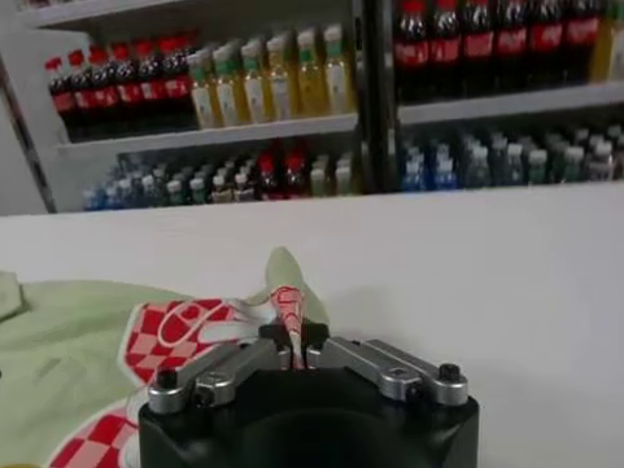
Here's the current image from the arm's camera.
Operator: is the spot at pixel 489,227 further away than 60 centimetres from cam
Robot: no
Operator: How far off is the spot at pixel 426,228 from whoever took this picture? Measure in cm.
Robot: 36.0 centimetres
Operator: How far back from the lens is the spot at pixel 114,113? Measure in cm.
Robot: 119.3 centimetres
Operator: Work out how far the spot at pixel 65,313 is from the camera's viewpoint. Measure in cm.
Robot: 30.0 centimetres
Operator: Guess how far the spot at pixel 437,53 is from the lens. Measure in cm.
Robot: 103.1 centimetres
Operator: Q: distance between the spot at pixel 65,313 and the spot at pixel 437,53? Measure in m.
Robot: 0.994 metres
